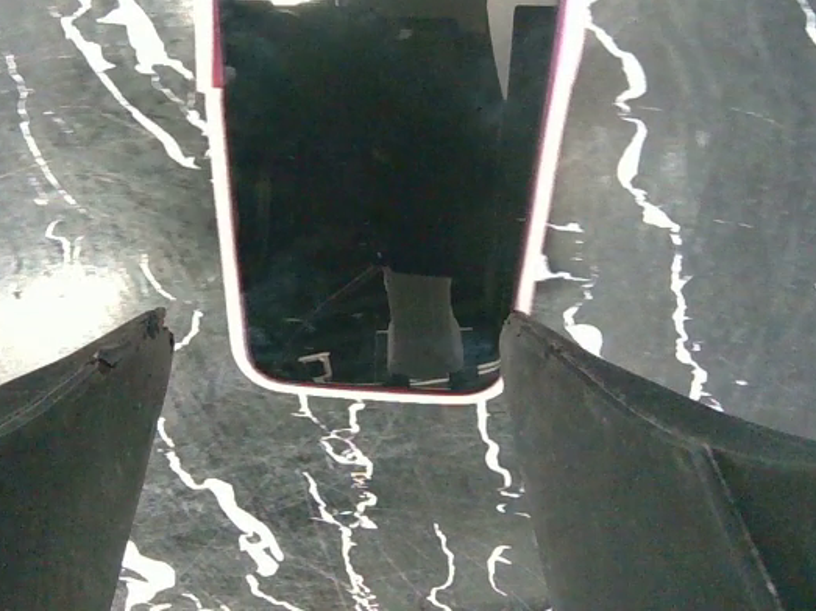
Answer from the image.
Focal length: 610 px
In image terms, is the phone seen at (386, 127) left of the end effector?
a: Yes
b: No
b
Question for the scene: gripper goes 1 centimetre ahead in its facing direction — is the phone seen at (386, 127) still beyond it?
a: Yes
b: No
a
